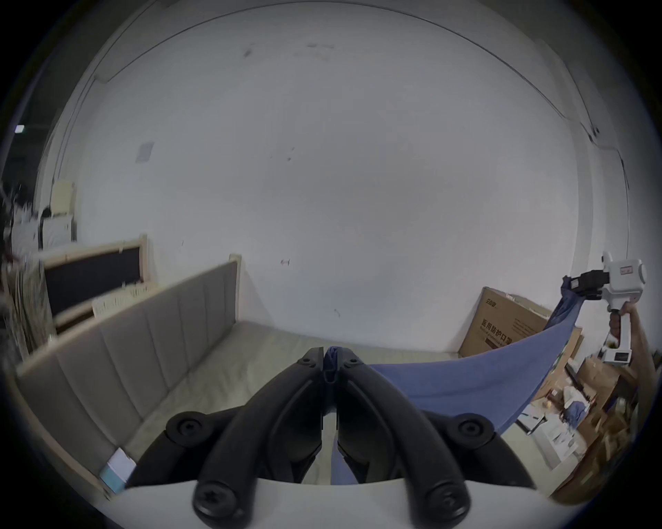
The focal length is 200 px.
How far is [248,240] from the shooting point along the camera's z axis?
1003 millimetres

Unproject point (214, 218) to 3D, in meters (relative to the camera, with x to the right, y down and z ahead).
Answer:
(-0.672, -0.269, 0.983)

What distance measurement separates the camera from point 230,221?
38.78 inches

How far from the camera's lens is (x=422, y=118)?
834 mm

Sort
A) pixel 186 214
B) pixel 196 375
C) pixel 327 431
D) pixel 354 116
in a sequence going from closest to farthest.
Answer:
pixel 327 431 < pixel 196 375 < pixel 354 116 < pixel 186 214

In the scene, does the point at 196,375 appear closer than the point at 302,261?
Yes

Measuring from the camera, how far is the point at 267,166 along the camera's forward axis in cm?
92.3

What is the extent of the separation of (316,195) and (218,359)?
90.8 centimetres

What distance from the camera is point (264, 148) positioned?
90.2 cm

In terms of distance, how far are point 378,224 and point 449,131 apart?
0.75 m

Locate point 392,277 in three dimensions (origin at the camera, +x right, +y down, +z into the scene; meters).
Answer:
(0.328, 0.063, 1.020)

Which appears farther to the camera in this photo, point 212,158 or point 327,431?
point 212,158

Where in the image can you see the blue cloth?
[466, 380]

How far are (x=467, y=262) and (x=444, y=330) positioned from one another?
1.497 feet

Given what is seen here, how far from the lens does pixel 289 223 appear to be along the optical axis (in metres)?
0.98

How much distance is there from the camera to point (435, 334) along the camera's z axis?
3.561 ft

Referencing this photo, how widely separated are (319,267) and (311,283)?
10.1 centimetres

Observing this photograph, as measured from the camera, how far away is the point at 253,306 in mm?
1078
